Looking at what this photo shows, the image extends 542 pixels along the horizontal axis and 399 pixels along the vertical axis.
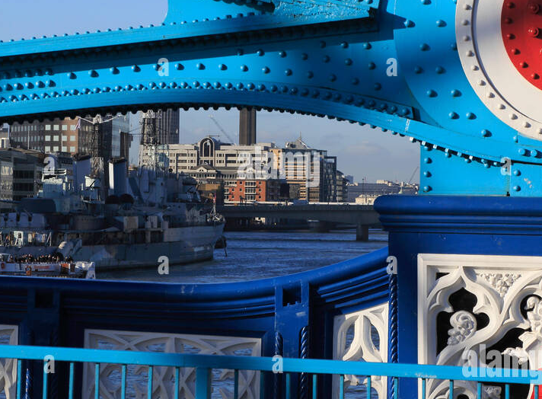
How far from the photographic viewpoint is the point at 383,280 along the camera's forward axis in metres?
5.81

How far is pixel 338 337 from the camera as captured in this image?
19.6 feet

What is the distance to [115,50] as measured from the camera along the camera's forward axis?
6412mm

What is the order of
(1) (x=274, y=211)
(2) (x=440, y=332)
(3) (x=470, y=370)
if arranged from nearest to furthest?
(3) (x=470, y=370)
(2) (x=440, y=332)
(1) (x=274, y=211)

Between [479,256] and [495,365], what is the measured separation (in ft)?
1.89

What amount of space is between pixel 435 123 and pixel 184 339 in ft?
6.34

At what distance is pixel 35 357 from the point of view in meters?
4.33

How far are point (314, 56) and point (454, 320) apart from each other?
5.72 ft

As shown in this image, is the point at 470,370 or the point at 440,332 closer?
the point at 470,370

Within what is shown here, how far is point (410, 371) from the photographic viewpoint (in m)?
4.01

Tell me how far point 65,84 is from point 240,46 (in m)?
1.13

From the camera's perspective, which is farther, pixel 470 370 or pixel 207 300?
pixel 207 300

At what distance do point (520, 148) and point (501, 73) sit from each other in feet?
1.44

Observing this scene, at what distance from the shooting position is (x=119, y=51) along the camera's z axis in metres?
6.41

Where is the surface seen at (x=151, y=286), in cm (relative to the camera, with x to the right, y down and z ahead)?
(-70, 51, 620)

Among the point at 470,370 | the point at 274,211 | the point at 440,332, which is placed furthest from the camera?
the point at 274,211

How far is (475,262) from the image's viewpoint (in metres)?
5.59

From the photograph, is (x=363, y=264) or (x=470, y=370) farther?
(x=363, y=264)

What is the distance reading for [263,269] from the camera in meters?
74.2

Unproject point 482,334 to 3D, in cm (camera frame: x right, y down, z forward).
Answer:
(111, 71, 551)

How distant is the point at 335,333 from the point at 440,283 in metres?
0.72

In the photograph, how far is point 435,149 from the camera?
234 inches

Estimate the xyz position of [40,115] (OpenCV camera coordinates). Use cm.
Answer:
(-143, -52, 654)
